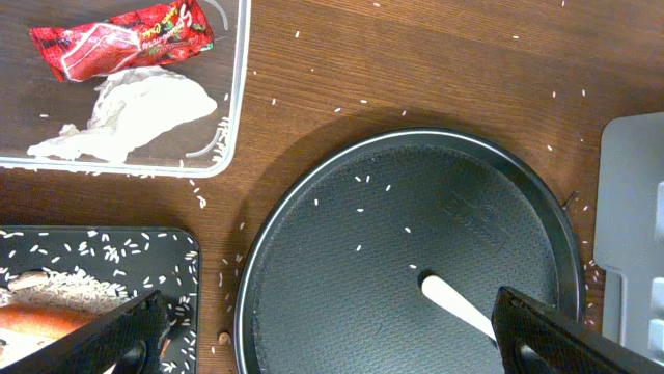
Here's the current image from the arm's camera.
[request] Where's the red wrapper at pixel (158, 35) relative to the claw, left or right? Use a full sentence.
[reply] Relative to my fingers, the red wrapper at pixel (158, 35) is on my left.
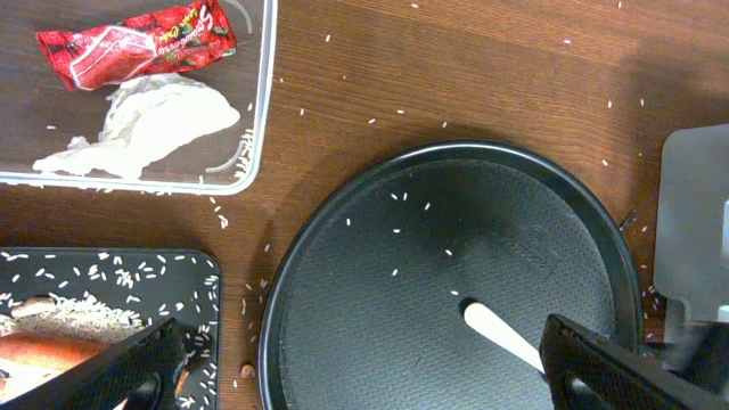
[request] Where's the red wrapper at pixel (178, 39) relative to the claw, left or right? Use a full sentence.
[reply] Relative to my fingers, the red wrapper at pixel (178, 39) is on my left.
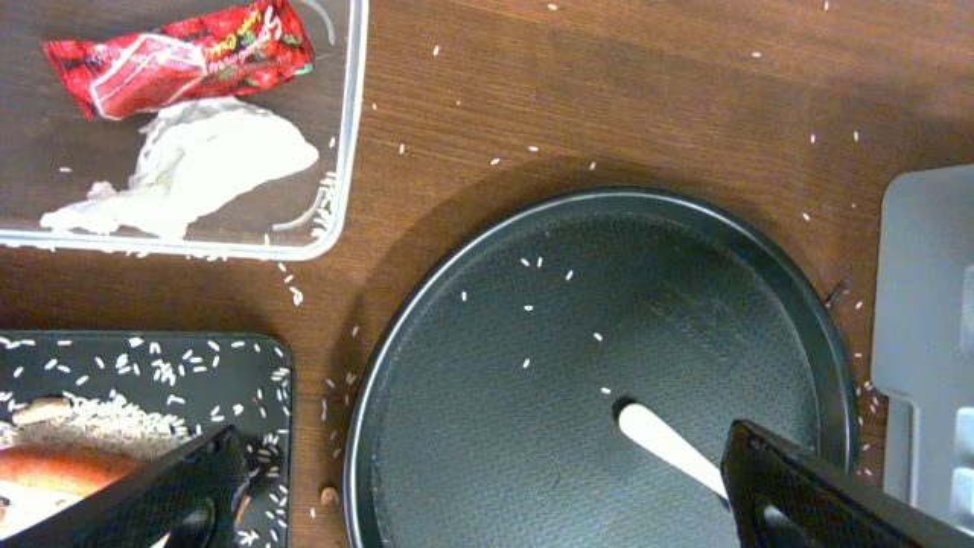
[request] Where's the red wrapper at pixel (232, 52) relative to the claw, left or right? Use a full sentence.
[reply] Relative to my fingers, the red wrapper at pixel (232, 52) is on my left.
